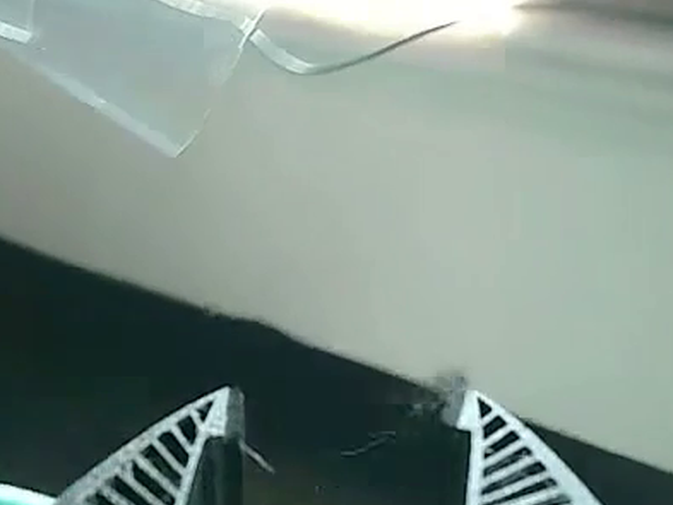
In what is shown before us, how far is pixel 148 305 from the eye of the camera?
603 mm

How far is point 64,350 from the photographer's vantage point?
558 millimetres

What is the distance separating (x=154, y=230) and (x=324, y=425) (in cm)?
22.3

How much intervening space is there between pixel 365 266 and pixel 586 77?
0.652 ft

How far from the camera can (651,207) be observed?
1.329 feet

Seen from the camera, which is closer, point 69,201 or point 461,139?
point 461,139

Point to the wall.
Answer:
[423,192]

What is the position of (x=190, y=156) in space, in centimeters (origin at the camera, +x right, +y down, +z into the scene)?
(-10.5, -6.9, 55.7)

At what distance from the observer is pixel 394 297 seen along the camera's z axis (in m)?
0.53

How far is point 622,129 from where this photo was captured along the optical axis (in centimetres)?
39.0

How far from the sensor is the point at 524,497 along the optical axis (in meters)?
0.10

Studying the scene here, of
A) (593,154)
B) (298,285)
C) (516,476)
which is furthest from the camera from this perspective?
(298,285)

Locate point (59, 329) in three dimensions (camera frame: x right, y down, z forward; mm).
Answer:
(-210, 58, 576)

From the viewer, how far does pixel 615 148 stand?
39.8 centimetres

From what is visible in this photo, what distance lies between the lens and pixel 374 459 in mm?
484

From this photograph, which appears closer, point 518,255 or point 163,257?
point 518,255

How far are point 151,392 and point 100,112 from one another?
0.703 feet

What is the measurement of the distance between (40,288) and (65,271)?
0.092 feet
